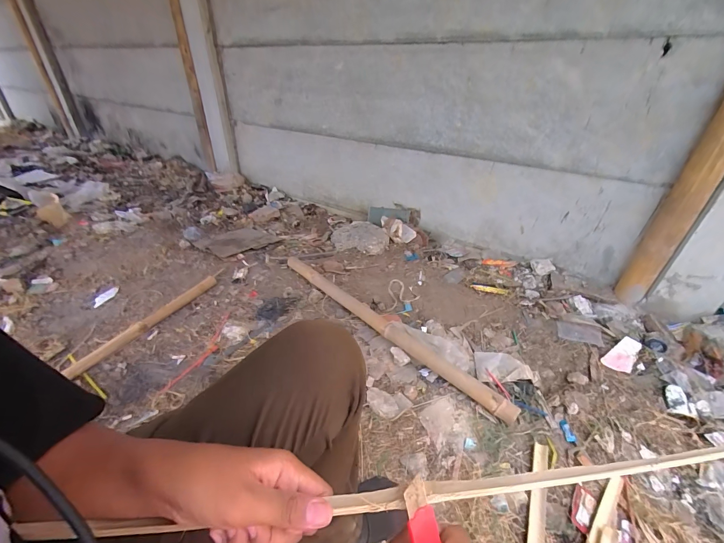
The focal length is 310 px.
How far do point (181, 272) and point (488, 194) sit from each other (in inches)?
51.56

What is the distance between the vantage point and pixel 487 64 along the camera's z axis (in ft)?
3.502

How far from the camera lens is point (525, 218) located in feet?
4.220

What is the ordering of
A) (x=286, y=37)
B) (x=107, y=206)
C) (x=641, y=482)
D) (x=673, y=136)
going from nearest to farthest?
(x=641, y=482)
(x=673, y=136)
(x=286, y=37)
(x=107, y=206)

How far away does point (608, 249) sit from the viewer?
3.743 feet

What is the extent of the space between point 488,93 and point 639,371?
3.360 feet

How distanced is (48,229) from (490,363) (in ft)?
6.260

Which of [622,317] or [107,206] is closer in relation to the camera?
[622,317]

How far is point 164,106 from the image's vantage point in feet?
6.725

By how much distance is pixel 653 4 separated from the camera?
0.804 meters

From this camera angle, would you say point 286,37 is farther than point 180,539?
Yes

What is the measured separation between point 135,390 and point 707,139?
1.700 meters

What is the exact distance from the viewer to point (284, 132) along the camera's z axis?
174.1 cm

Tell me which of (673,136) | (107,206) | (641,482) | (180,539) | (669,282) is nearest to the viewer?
(180,539)

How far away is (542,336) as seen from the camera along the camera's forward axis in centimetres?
102.7

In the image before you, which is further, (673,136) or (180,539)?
(673,136)

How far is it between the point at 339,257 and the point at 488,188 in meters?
0.702

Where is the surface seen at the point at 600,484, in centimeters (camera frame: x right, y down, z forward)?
(51.3, 45.7, 66.8)

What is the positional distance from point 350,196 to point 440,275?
737 mm

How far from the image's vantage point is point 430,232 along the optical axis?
1546 mm

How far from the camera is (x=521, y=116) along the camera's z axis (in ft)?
3.629

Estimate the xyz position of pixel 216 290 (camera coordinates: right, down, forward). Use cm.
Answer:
(-55.1, 7.3, 117.7)

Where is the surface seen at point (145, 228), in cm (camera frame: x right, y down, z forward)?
(-105.8, -21.2, 151.7)
